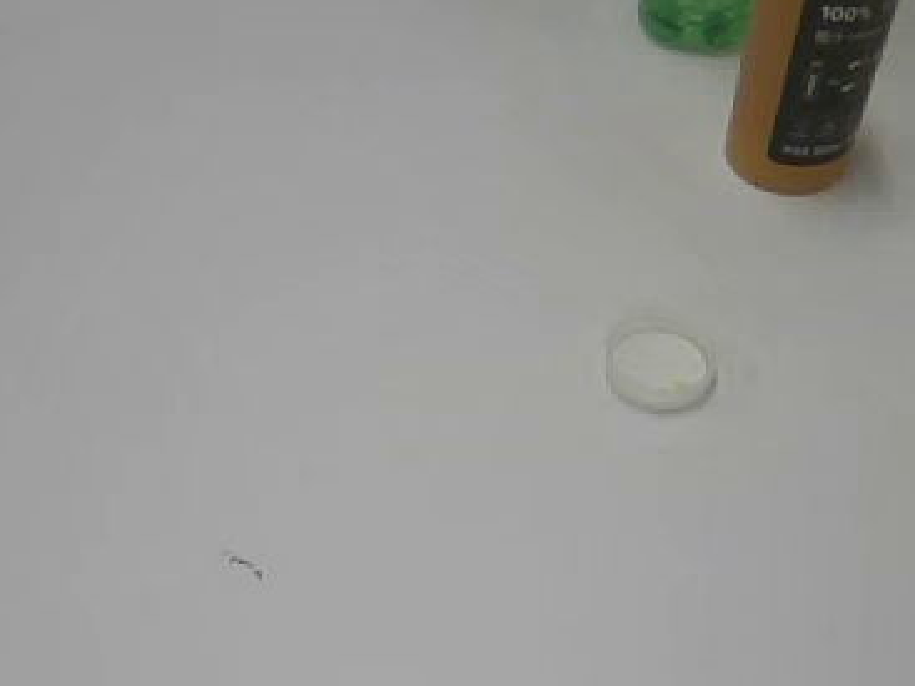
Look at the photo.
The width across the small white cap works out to 4.0 centimetres.
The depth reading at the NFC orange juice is 45.0 centimetres.
